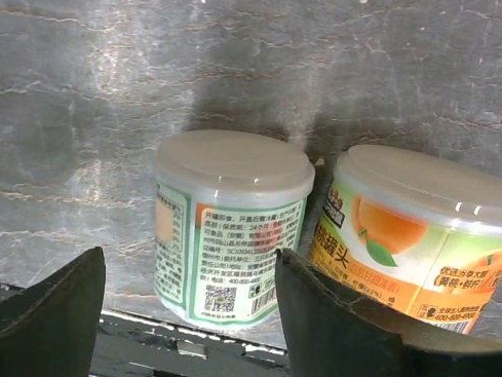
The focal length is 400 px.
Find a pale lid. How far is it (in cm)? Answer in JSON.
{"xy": [233, 160], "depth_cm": 15.7}
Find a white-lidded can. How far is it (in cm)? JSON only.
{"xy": [233, 188], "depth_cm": 14.4}
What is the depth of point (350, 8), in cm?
17.4
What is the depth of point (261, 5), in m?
0.176
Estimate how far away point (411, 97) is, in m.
0.188
